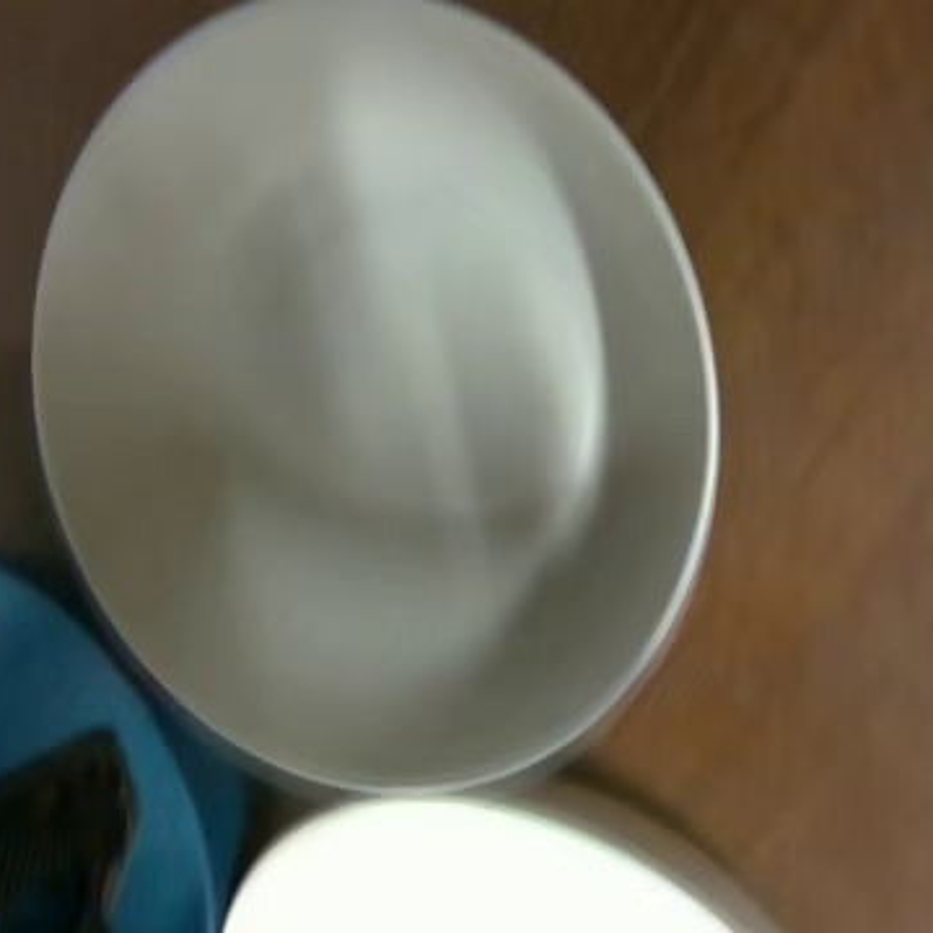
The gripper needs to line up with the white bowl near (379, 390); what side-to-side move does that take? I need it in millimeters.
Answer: left by 50
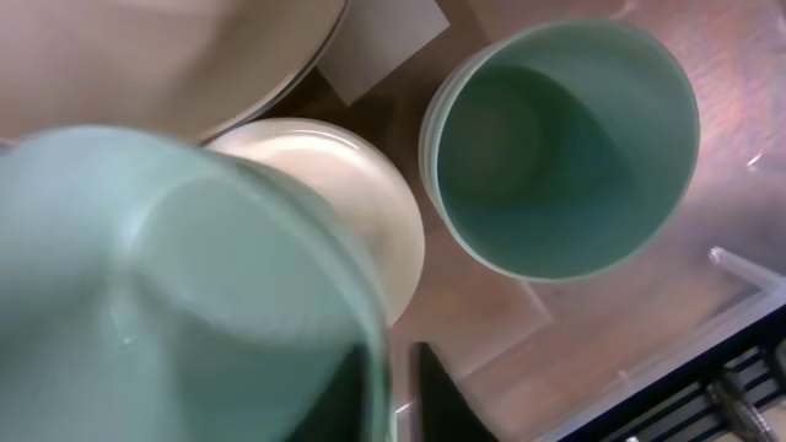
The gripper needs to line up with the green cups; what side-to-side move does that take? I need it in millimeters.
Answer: right by 73
